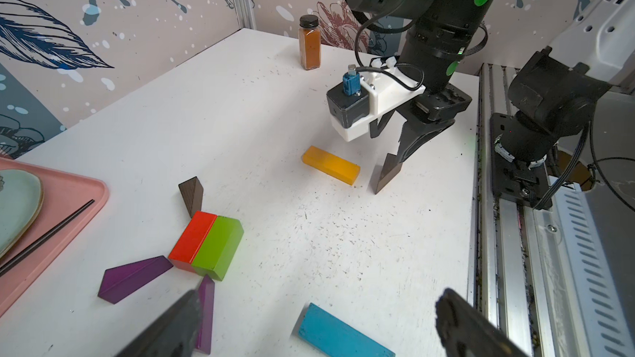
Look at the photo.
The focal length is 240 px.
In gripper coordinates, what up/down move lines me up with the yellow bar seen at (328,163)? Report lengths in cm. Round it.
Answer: The up/down offset of the yellow bar seen at (328,163) from the tool axis, in the gripper frame, is 9 cm down.
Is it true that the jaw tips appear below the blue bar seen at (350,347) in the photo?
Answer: Nope.
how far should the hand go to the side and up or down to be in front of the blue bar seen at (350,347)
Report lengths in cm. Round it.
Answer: 3 cm right and 16 cm down should do it.
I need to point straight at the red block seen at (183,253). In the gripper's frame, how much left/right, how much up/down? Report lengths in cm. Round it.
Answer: The in-plane displacement from the gripper axis to the red block seen at (183,253) amounts to 15 cm left and 12 cm down.
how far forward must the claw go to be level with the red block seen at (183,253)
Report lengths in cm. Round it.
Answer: The red block seen at (183,253) is 14 cm ahead.
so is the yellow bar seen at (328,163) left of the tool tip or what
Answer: Nope.
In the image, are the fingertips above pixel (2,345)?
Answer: Yep.
